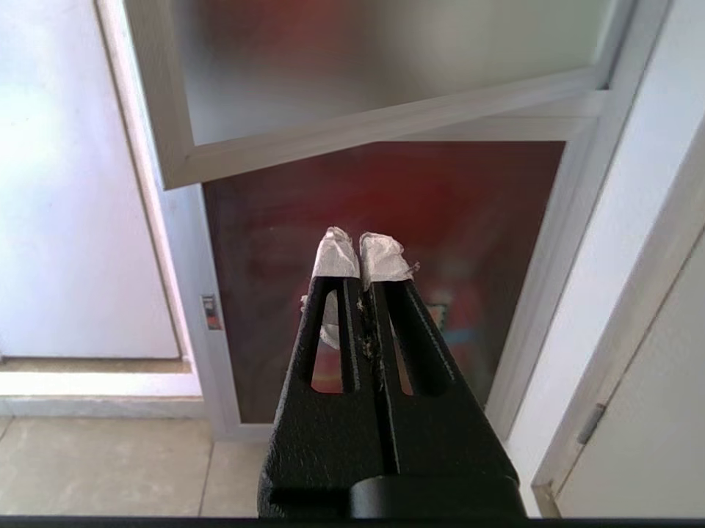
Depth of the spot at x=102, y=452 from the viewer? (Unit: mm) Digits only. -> 1223
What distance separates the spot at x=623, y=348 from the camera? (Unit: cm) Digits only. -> 75.3
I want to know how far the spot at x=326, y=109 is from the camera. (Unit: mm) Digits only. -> 459
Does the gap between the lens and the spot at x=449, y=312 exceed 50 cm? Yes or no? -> yes
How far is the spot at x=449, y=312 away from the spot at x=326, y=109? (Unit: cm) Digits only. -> 54.0
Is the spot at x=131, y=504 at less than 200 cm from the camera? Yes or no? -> yes
